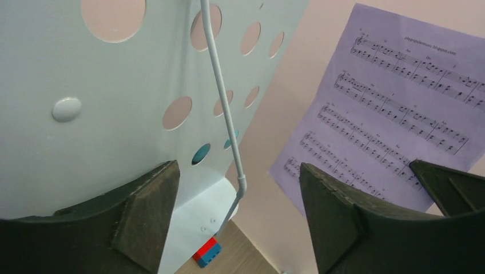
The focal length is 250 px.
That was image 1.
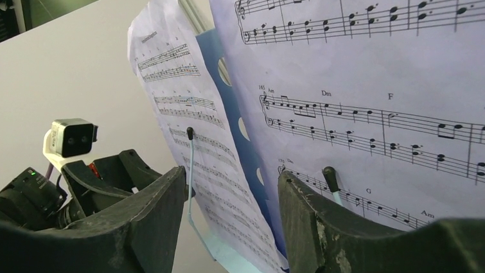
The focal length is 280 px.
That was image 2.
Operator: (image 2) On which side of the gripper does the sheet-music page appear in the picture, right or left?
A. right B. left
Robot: B
